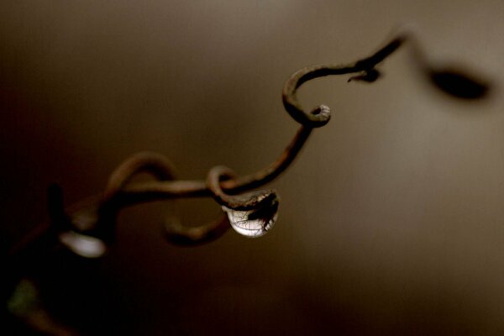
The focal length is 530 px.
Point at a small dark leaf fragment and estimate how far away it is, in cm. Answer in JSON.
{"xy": [459, 84], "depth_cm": 4.9}
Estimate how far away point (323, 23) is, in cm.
6.5
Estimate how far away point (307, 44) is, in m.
0.066
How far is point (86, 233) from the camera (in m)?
0.042
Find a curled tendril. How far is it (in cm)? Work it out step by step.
Position in the image: (224, 177)
Edges: (23, 244), (463, 73)
Size in pixels = sqrt((463 - 23)**2 + (244 - 73)**2) = 472 px
Actual size ~ 3.5 cm
Depth = focal length * actual size / size in pixels = 530 * 3.5 / 472 = 3.9 cm
